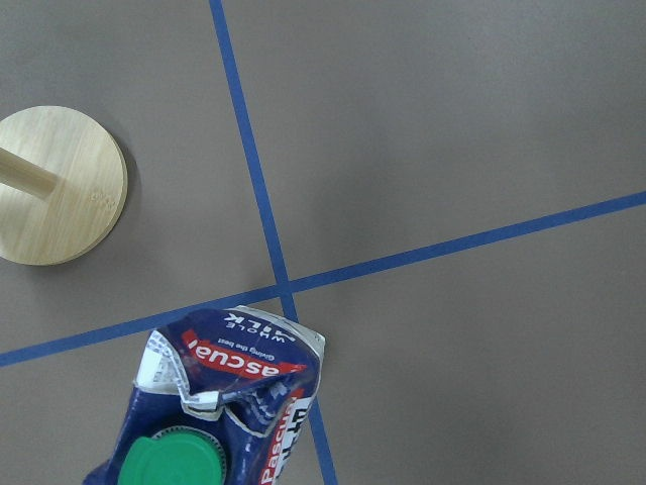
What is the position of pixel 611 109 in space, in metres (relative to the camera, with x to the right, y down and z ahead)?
(0.237, -0.112, 0.385)

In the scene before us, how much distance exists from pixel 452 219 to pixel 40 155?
1.077 ft

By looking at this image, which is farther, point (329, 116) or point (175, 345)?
point (329, 116)

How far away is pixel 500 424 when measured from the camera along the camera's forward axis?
355 mm

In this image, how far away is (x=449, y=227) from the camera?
0.37 meters

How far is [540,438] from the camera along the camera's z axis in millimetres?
354

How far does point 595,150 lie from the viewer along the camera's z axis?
1.251 ft

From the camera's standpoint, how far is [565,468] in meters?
0.35

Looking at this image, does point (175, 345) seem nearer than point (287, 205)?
Yes

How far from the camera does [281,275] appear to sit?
369mm

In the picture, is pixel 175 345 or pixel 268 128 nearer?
pixel 175 345

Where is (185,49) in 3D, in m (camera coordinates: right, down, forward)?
(-0.116, -0.164, 0.392)

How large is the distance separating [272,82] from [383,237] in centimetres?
15.8

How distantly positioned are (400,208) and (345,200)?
1.73 inches

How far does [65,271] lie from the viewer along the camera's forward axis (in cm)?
36.9

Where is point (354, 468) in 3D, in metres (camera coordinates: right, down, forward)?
(0.023, 0.167, 0.352)

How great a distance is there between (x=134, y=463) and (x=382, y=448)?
229mm

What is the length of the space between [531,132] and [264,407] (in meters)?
0.32

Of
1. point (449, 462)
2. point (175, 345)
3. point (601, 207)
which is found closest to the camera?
point (175, 345)

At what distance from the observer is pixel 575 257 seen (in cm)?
37.1

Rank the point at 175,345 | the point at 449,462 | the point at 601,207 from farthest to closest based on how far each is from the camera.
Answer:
the point at 601,207 > the point at 449,462 > the point at 175,345

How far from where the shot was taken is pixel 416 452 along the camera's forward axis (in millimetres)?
353

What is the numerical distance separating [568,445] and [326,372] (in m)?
0.19
